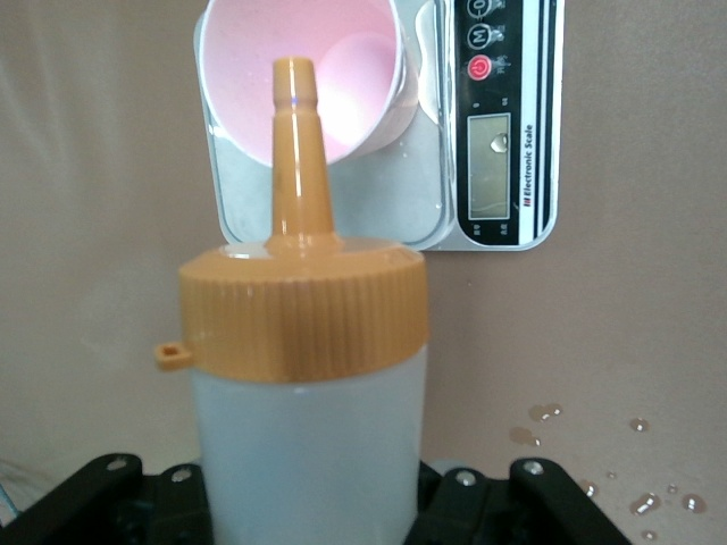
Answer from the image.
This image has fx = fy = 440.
How far is the surface at column 600, row 244 from me, looking through this camera? Tell me briefly.
Answer:
Depth: 0.245 m.
How far is the sauce bottle seen at column 306, row 455 from me, looking through this camera? Tell me briefly.
Answer:
Depth: 0.082 m.
How far is the surface at column 332, row 244 from me, looking through this camera? Tell me briefly.
Answer:
Depth: 0.100 m.
How far is the surface at column 249, row 274 from me, looking through this camera? Tell me briefly.
Answer:
Depth: 0.079 m.
How far is the surface at column 509, row 63 from me, looking through this camera? Tell me briefly.
Answer:
Depth: 0.219 m.
